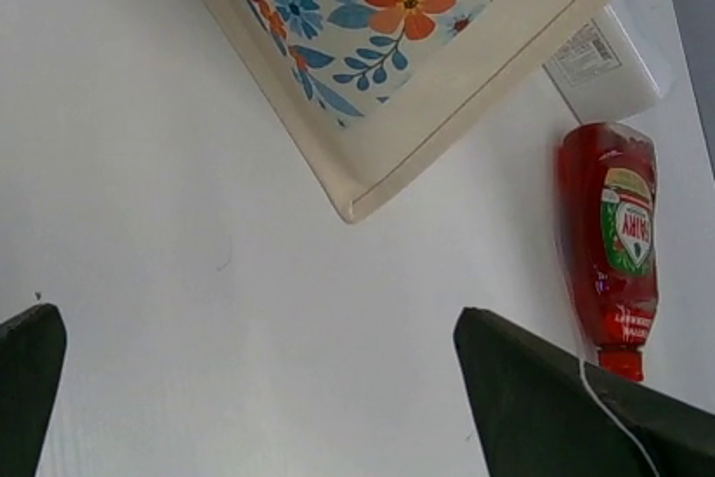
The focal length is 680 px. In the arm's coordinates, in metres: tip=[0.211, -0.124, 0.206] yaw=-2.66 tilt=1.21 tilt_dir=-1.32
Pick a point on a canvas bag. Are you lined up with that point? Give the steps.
Canvas bag: pixel (445, 11)
Spot straight below the gripper: (44, 382)
Offset right in the picture: about 0.123 m
Offset up in the picture: about 0.160 m
Picture right, in the arm's axes = (cos(yaw), sin(yaw)) = (cos(-2.66), sin(-2.66)) = (-0.886, -0.463)
Picture up, in the arm's axes = (-sin(yaw), cos(yaw)) = (0.463, -0.886)
Move = offset right * picture right + offset up * picture up = 0.123 * (-0.886, -0.463) + 0.160 * (0.463, -0.886) = (-0.035, -0.199) m
Target = tip + move = (0.211, -0.124) + (-0.035, -0.199) = (0.176, -0.323) m
Distance to move = sqrt((-0.035)^2 + (-0.199)^2) = 0.202 m
Lined up (within 0.02 m)? 0.202 >= 0.02, so no
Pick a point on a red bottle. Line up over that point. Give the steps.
Red bottle: pixel (616, 245)
Spot straight below the gripper: (44, 382)
Offset right in the picture: about 0.402 m
Offset up in the picture: about 0.119 m
Picture right, in the arm's axes = (cos(yaw), sin(yaw)) = (cos(-2.66), sin(-2.66)) = (-0.886, -0.463)
Picture up, in the arm's axes = (-sin(yaw), cos(yaw)) = (0.463, -0.886)
Move = offset right * picture right + offset up * picture up = 0.402 * (-0.886, -0.463) + 0.119 * (0.463, -0.886) = (-0.301, -0.292) m
Target = tip + move = (0.211, -0.124) + (-0.301, -0.292) = (-0.090, -0.416) m
Distance to move = sqrt((-0.301)^2 + (-0.292)^2) = 0.419 m
Lined up before the move (within 0.02 m)? 0.419 >= 0.02, so no
